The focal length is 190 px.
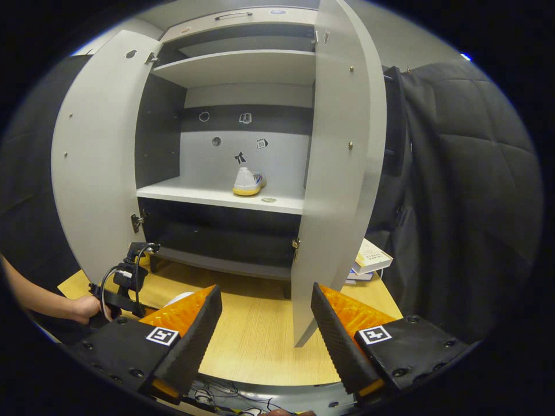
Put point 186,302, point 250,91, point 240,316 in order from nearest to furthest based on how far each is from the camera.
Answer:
1. point 186,302
2. point 240,316
3. point 250,91

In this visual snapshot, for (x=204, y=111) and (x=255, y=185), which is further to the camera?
(x=204, y=111)

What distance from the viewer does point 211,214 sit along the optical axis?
697 millimetres

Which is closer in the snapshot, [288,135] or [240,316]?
[240,316]

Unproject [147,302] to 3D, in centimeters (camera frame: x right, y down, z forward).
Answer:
(-36.0, 30.1, 35.7)

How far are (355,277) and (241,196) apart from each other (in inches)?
21.47

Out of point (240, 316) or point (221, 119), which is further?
point (221, 119)

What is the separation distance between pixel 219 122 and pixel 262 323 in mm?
750

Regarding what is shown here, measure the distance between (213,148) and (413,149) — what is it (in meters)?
0.996

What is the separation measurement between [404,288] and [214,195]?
3.512ft

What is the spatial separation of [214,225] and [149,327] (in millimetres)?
662

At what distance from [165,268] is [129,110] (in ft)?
1.915

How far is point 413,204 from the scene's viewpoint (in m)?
0.817

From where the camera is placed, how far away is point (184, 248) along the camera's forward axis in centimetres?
50.2

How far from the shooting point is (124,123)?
0.990 feet

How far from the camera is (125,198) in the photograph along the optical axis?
378mm

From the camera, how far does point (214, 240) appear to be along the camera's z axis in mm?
584

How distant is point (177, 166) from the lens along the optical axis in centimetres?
63.3

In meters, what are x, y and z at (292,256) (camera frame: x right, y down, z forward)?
(0.046, 0.167, 0.544)

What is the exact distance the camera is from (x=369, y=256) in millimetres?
616

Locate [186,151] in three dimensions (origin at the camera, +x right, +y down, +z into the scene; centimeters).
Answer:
(-35.6, -25.8, 63.4)

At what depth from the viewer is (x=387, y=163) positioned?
0.864m

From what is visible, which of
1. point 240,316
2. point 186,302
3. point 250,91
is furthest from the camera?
point 250,91
